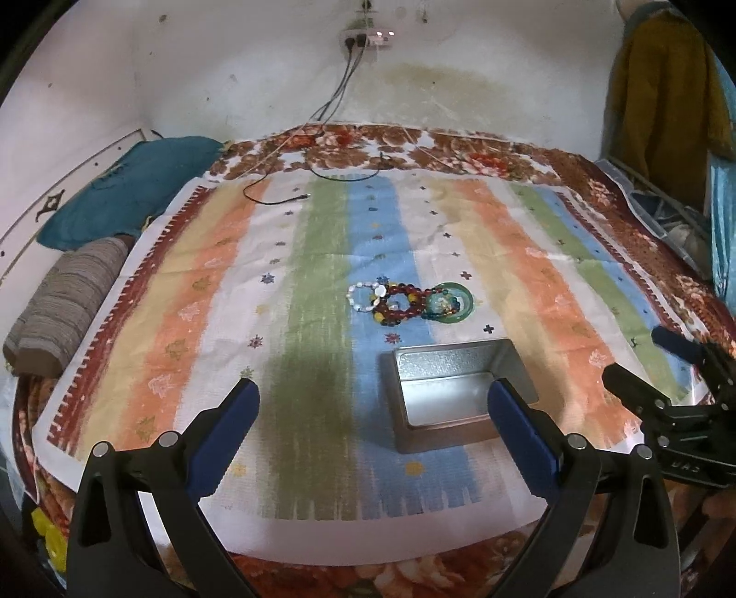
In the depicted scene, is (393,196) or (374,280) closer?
(374,280)

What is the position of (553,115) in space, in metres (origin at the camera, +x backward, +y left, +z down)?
(-0.838, -0.786, -0.823)

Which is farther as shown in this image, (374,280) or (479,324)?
(374,280)

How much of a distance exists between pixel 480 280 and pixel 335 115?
85.7cm

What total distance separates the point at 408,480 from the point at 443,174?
0.821 meters

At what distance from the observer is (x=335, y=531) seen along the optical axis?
0.196 m

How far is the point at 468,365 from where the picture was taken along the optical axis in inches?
12.76

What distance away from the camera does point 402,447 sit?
0.264 metres

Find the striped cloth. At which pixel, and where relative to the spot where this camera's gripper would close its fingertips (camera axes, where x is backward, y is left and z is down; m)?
[529,285], offset (-0.328, -0.285, -0.067)

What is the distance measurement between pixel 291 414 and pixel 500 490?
241mm

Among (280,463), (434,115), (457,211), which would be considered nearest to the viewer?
(280,463)

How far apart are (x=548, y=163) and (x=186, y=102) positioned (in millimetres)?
1489

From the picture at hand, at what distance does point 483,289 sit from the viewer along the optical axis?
1.461ft

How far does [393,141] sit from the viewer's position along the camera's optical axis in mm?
897

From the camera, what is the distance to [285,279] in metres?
0.440

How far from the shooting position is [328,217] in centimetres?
58.5

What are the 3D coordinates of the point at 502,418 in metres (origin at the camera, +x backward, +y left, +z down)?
(-0.096, -0.050, 0.045)

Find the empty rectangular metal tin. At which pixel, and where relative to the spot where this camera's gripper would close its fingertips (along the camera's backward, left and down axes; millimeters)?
(453, 364), offset (-188, -95, 36)

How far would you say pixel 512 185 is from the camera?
2.560 ft
